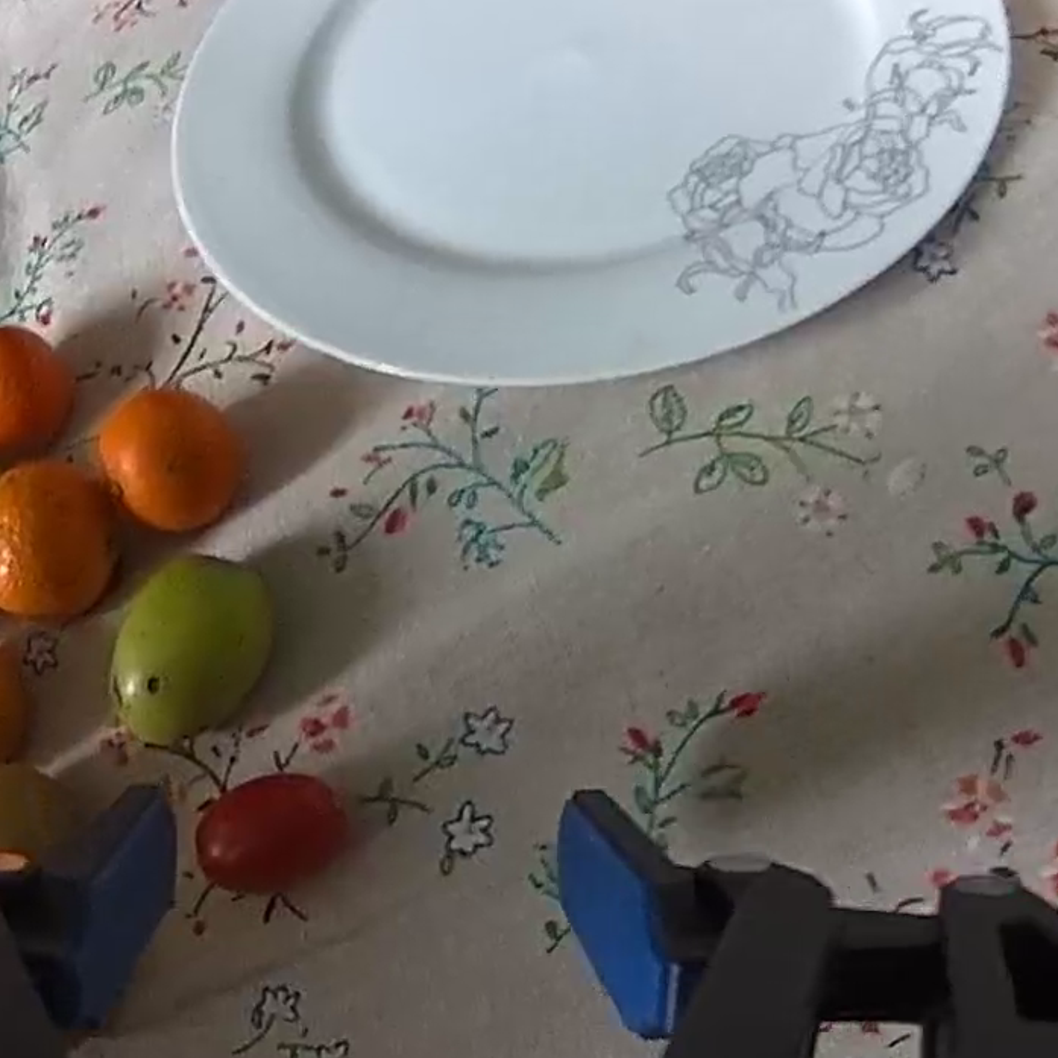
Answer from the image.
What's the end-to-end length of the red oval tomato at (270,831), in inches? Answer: 1.1 inches.
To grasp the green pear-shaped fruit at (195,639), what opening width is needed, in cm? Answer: 2.7 centimeters.
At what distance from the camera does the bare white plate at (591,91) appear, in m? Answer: 0.245 meters.
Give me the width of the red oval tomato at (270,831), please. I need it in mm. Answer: 19 millimeters.
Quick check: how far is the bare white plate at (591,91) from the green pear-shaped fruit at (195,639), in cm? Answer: 15.5 centimeters.
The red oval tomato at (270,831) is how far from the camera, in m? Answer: 0.187 meters.
